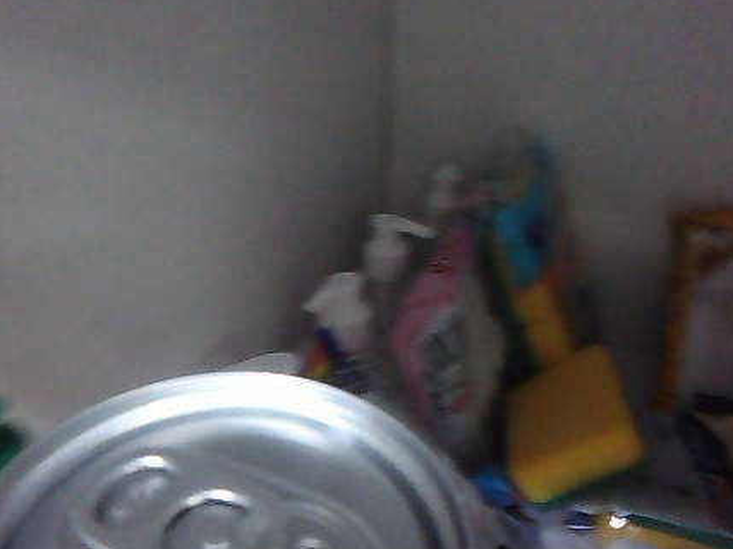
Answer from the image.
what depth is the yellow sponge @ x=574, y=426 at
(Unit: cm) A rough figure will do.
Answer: Its depth is about 38 cm.
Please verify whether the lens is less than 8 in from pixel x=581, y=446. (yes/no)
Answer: No
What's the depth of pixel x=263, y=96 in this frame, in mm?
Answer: 358 mm from the camera.
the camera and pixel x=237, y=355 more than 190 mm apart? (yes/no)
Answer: Yes
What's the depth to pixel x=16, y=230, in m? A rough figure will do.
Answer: Looks like 0.24 m.
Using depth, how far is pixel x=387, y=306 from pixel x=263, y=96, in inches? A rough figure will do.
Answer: Around 5 in, point to point.
